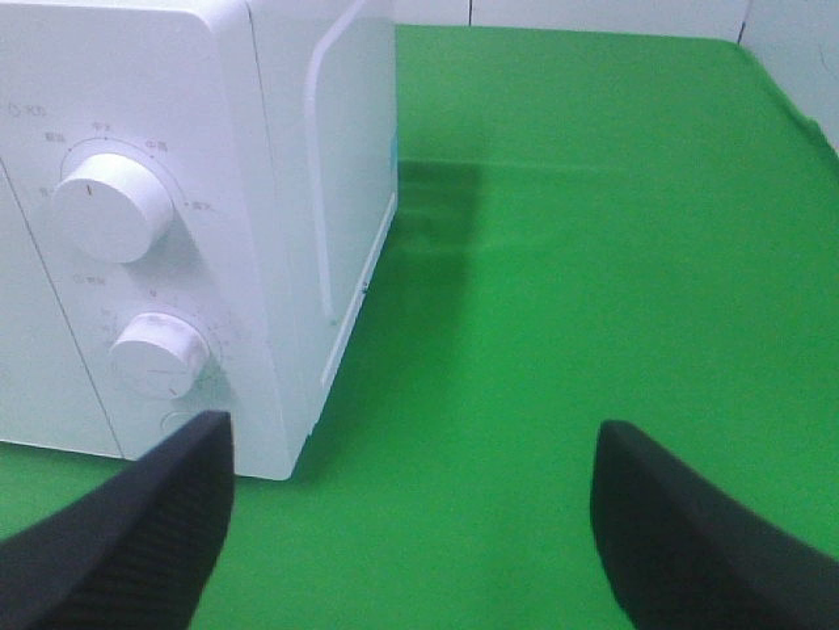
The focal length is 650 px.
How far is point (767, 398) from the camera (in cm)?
41.2
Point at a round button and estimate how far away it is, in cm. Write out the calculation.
Pixel: (112, 206)
Edges: (76, 244), (150, 171)
Size in the image = sqrt((150 - 76)^2 + (244 - 171)^2) = 104 px
Actual size ≈ 3.9 cm
Distance from the camera = focal length * actual size / size in the image = 650 * 3.9 / 104 = 24.4 cm
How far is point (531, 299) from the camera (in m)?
0.488
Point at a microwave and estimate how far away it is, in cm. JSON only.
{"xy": [199, 147], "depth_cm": 23.0}
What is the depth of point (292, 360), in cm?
32.1
